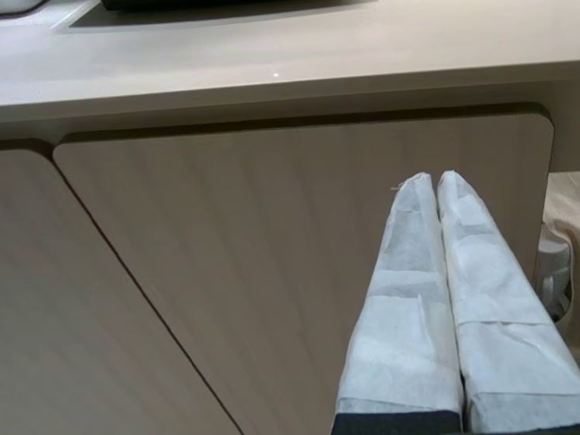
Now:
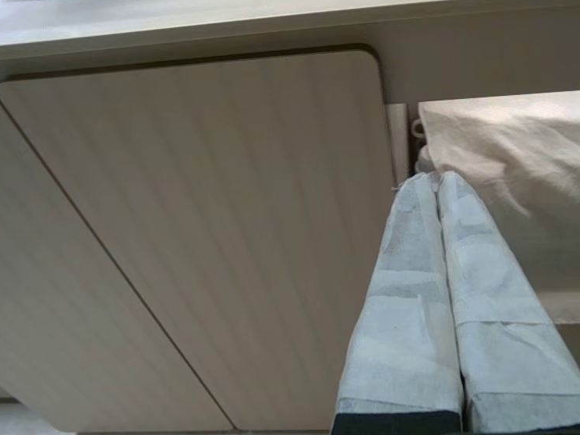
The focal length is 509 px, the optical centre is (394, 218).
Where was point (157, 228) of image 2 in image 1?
[233, 304]
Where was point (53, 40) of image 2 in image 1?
[133, 93]
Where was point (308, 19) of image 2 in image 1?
[476, 74]
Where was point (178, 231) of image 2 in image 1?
[258, 308]
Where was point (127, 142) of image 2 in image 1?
[211, 213]
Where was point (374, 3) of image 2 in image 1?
[564, 54]
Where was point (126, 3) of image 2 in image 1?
[215, 40]
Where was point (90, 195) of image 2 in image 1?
[154, 269]
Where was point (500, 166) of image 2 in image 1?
out of view
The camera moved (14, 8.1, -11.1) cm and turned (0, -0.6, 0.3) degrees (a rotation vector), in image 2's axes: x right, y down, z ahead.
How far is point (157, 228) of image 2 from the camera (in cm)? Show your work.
Same point in image 1: (233, 304)
Lens distortion: small
With the camera's turn undone = (233, 304) rotated by (0, 0.6, -0.3) degrees = (239, 305)
Shift in x = 239 - 157 = 82 px
Pixels from centre = 239 - 394 = -155 px
Depth = (focal length * move right - pixels from centre * move ahead) / shift = (509 * 14 - (-155) * (-11.1)) / 82 = (7126 - 1720.5) / 82 = 5405.5 / 82 = 65.9 cm
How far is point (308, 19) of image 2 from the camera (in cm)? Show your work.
Same point in image 1: (476, 74)
Lens distortion: small
With the camera's turn undone = (476, 74) rotated by (0, 0.6, -0.3) degrees = (481, 73)
Shift in x = 481 - 308 = 173 px
Pixels from centre = 481 - 394 = 87 px
Depth = (focal length * move right - pixels from centre * move ahead) / shift = (509 * 14 - 87 * (-11.1)) / 173 = (7126 - (-965.7)) / 173 = 8091.7 / 173 = 46.8 cm
